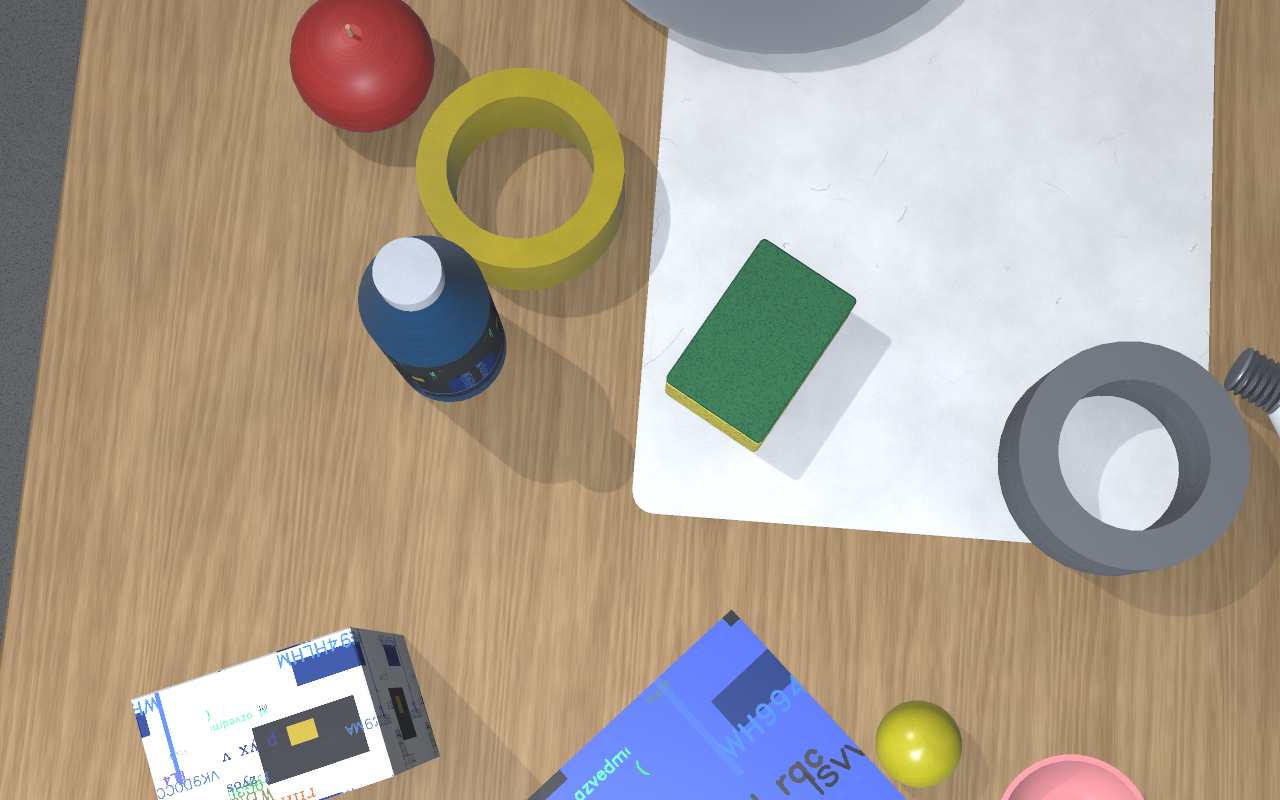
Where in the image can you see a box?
(290, 723)

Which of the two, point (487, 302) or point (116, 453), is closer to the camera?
point (487, 302)

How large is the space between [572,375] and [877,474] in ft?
0.56

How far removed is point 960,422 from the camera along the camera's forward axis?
0.85m

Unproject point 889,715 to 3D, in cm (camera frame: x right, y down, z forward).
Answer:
(12.4, 15.7, 79.8)

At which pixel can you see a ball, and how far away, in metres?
(918,744), 0.780 metres

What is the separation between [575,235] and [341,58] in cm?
14.8

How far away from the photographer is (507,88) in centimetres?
83.0

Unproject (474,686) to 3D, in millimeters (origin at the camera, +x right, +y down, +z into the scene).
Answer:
(-85, 148, 826)

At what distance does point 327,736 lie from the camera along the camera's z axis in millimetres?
667

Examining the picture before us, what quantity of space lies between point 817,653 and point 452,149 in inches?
12.71

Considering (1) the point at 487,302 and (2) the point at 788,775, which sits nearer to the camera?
(1) the point at 487,302

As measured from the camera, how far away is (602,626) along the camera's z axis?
2.728 ft

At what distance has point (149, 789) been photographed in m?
0.82

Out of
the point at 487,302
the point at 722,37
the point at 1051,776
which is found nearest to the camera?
the point at 487,302

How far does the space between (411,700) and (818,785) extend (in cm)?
20.9

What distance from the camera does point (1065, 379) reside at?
0.80 m

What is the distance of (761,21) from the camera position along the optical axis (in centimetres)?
87.2

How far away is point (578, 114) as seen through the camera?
0.83m
